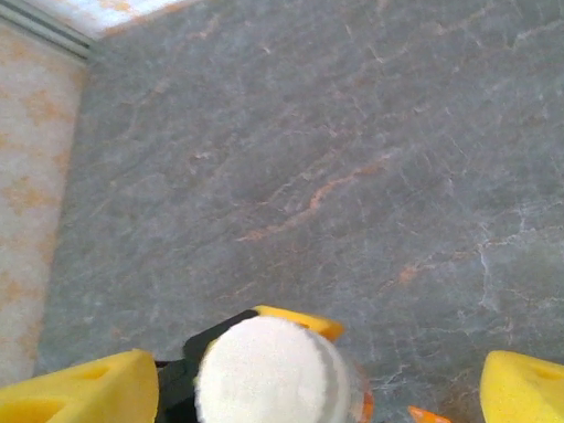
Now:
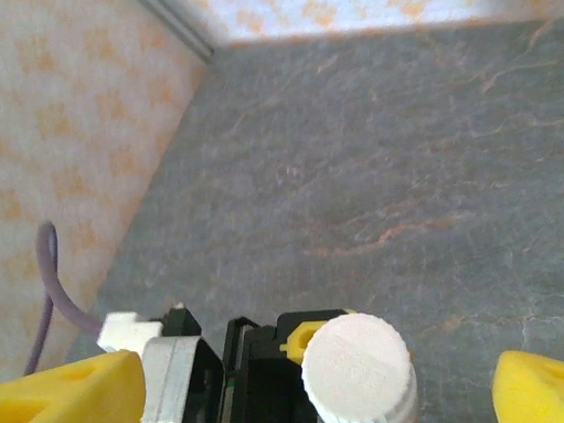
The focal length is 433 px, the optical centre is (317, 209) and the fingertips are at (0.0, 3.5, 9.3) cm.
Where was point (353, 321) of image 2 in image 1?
[244, 333]
